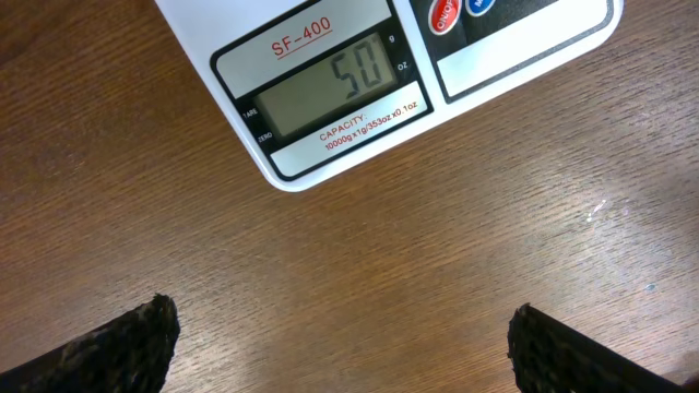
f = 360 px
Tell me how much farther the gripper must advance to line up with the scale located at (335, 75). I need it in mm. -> 69mm
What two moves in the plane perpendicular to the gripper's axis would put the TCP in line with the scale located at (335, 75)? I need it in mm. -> 5mm to the left, 55mm up
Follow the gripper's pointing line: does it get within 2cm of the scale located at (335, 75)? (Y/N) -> N
